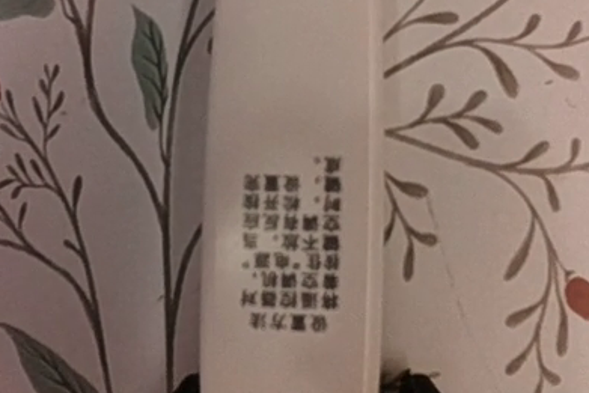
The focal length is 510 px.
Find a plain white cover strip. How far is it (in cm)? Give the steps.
Location: (294, 166)
Edges: (209, 124), (380, 128)
Size in pixels = √((380 − 209)² + (128 − 124)²) = 171 px
Physical size ≈ 2.7 cm
Distance = focal length × physical size / size in pixels = 510 × 2.7 / 171 = 8.1 cm
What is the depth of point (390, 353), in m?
0.10
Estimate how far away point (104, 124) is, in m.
0.11
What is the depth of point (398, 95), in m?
0.10
